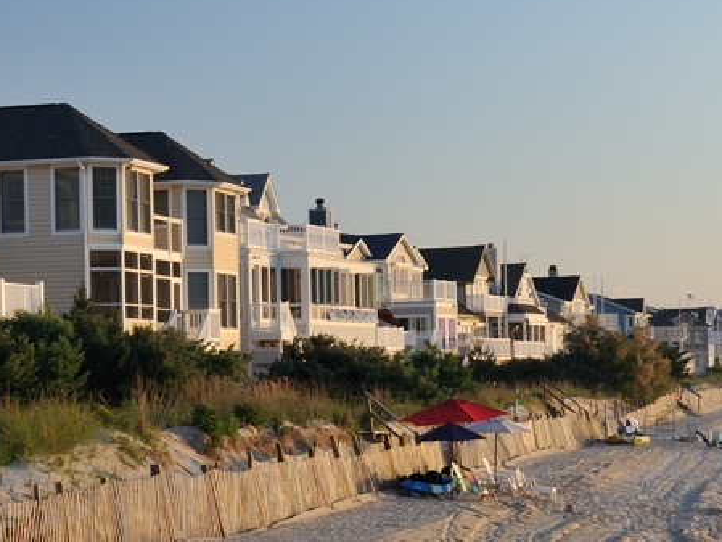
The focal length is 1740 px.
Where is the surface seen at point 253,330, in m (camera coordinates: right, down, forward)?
(-3.41, 1.88, 54.81)

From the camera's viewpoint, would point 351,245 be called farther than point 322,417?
Yes

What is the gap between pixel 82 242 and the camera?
45228 mm

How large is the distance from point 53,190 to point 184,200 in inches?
242

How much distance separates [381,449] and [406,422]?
142 cm

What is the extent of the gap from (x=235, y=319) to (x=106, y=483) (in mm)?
28222

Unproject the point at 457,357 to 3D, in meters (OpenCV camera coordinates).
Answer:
(3.59, 3.26, 65.47)

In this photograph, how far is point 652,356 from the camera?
77890mm

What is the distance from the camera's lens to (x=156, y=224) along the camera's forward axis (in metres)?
48.3

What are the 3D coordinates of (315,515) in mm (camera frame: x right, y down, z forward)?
(-784, 4242, 30080)

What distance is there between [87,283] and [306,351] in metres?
6.69

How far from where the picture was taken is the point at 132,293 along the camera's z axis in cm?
4610

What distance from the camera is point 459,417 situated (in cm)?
3482

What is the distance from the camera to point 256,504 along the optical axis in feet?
90.4

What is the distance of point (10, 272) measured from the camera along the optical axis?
1792 inches

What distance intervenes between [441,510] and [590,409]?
31.9 metres

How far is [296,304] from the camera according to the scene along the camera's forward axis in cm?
5934

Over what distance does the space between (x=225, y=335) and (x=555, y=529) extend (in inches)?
802

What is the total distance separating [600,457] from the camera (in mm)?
52365
